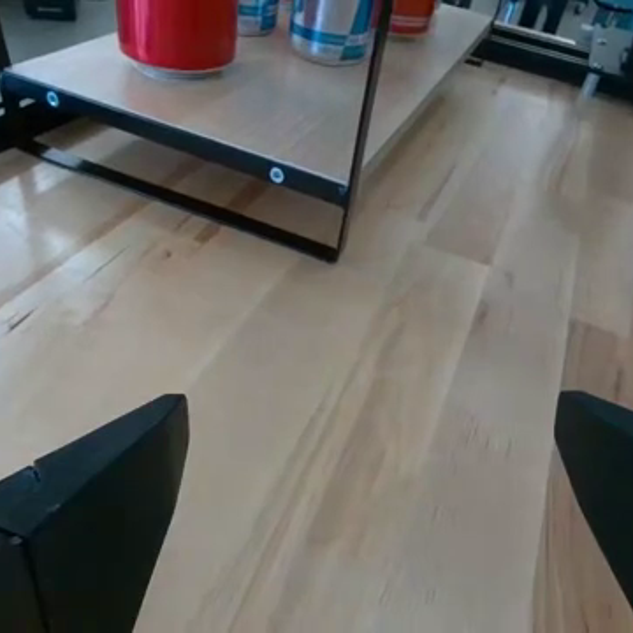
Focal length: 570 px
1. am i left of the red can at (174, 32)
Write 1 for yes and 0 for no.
0
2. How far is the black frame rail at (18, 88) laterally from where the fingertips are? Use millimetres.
172 mm to the left
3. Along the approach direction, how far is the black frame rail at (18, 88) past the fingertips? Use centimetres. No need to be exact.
around 22 cm
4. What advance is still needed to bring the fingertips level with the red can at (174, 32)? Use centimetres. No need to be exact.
around 23 cm
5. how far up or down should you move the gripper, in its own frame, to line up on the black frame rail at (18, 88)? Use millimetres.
69 mm up
